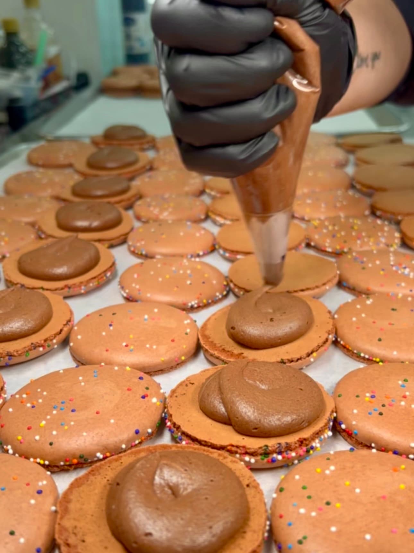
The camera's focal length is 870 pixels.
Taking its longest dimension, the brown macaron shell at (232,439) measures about 4.7cm.
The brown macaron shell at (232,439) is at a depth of 25.6cm.
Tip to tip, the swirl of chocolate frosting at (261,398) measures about 3.8cm.
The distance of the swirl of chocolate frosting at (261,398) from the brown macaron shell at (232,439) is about 1.5cm.
